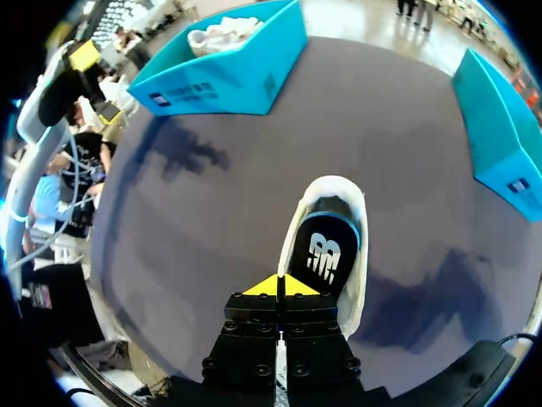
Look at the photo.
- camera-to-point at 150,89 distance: 27.1 cm.
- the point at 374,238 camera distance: 20.9 cm.
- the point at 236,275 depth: 25.0 cm.
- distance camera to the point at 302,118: 27.6 cm.
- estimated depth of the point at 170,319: 26.6 cm.
